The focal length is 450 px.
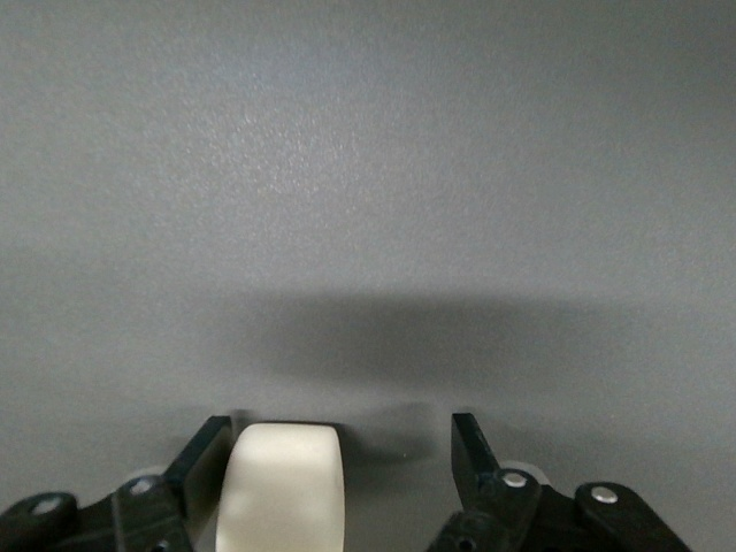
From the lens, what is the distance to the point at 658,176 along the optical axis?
153mm

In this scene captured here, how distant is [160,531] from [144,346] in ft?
0.262

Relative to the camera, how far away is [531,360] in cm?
15.7

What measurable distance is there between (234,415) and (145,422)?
0.031 metres

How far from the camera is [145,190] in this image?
149 millimetres

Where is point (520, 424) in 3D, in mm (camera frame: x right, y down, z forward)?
(53, 51, 158)

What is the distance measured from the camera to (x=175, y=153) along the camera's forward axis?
149 millimetres

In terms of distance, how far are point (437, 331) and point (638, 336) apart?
72 millimetres

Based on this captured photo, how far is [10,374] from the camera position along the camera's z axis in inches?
6.04

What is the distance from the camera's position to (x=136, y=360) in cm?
15.4

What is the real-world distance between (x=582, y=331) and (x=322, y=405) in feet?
0.312

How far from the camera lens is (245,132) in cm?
14.9

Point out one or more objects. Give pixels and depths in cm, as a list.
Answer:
- off-white bun (285,483): 13.1 cm

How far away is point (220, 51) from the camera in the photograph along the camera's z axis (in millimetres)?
146

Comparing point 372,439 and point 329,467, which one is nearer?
point 329,467

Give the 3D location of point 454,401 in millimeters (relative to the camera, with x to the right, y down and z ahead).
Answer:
(29, 43, 157)

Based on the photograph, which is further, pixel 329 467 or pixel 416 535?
pixel 416 535
